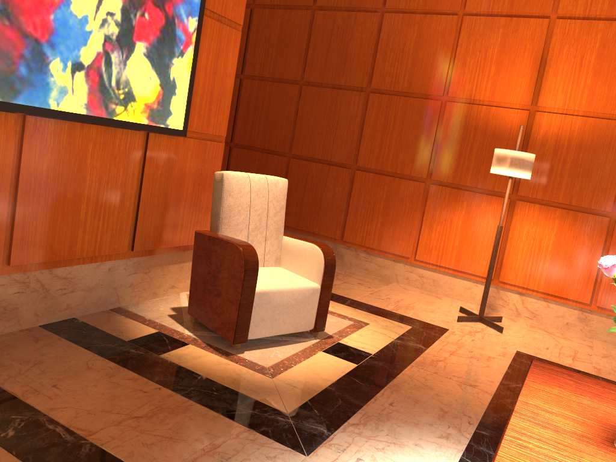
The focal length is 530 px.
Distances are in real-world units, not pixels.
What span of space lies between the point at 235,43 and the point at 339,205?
2.33m

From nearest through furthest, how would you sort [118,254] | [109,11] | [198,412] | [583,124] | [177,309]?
1. [198,412]
2. [109,11]
3. [118,254]
4. [177,309]
5. [583,124]

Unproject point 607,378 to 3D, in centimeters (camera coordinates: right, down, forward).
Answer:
(204, 115, 363)

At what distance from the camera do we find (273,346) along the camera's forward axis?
3.17 meters

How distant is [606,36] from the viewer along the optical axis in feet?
14.6

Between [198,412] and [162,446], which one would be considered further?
[198,412]

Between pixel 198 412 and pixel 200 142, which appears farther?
pixel 200 142

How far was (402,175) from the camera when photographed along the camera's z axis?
5324 millimetres

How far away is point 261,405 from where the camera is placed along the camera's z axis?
2456 millimetres

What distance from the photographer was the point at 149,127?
316 centimetres

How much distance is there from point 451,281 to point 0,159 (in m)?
3.98

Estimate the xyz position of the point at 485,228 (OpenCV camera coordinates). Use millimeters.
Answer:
(1645, 172, 4933)

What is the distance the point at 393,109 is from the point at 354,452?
378 cm

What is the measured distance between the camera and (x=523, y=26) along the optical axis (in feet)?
15.5

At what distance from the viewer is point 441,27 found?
16.7ft

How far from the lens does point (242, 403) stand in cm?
244

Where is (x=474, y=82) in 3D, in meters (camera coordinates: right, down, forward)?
(1.55, -1.18, 4.95)

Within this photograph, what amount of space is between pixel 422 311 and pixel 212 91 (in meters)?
2.49

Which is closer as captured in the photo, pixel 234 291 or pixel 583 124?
pixel 234 291

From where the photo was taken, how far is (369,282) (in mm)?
5222

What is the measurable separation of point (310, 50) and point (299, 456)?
4.55m

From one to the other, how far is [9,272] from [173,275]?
1245mm

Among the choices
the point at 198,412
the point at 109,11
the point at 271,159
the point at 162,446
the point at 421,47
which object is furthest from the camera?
the point at 271,159
